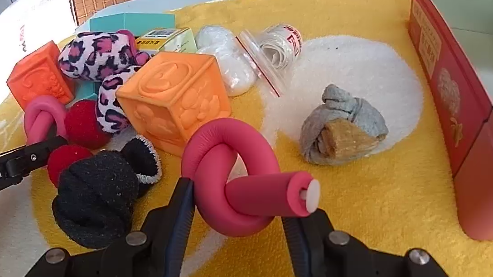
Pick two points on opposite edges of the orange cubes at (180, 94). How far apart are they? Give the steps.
Actual size ≈ 7.7 cm
Opposite edges: (136, 130), (218, 64)
Apparent size = √((218 − 136)² + (130 − 64)²) = 105 px
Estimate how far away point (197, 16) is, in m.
0.390
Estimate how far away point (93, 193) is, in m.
0.138
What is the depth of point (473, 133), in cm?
10.7
